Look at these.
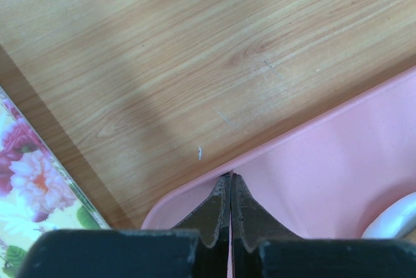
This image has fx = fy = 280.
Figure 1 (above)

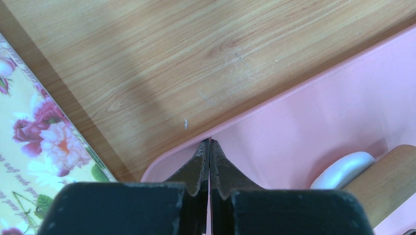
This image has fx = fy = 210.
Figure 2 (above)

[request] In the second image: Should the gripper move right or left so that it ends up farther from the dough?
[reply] Left.
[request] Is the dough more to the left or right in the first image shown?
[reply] Right.
